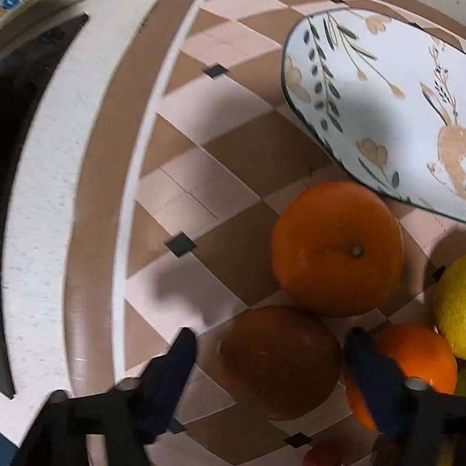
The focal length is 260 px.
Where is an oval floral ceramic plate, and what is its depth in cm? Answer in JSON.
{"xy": [413, 117], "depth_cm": 13.9}
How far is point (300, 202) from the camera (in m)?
0.107
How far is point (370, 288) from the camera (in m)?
0.101
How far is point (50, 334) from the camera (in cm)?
13.8
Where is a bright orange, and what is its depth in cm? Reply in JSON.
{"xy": [336, 241], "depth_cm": 9.7}
